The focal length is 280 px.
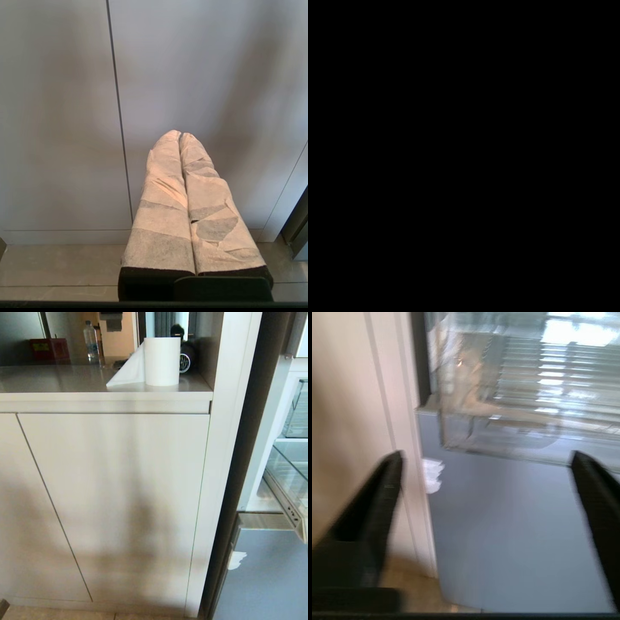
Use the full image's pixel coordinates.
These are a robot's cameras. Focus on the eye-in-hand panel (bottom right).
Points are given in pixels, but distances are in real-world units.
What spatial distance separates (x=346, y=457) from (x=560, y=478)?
483mm

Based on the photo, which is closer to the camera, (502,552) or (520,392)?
(520,392)

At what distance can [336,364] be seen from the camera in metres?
0.494

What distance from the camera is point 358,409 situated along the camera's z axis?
552mm

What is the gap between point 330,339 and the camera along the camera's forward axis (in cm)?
46.4

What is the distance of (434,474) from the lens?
1.695ft

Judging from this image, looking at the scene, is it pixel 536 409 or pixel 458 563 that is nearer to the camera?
pixel 536 409

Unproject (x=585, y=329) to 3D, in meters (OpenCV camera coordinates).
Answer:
(0.169, -0.193, 0.387)

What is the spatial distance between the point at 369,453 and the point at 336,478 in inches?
5.98

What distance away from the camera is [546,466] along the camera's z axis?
17.91 inches

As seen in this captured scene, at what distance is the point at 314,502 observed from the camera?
80.0 centimetres

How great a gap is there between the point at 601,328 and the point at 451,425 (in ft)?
0.837

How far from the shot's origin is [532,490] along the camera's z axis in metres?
0.495

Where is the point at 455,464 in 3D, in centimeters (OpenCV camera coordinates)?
(-2.0, -0.3, 48.9)

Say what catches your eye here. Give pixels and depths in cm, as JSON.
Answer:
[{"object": "fridge drawer", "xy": [575, 410], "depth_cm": 41.6}]

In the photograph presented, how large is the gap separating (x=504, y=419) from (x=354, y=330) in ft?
0.934

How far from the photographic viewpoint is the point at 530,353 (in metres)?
0.413
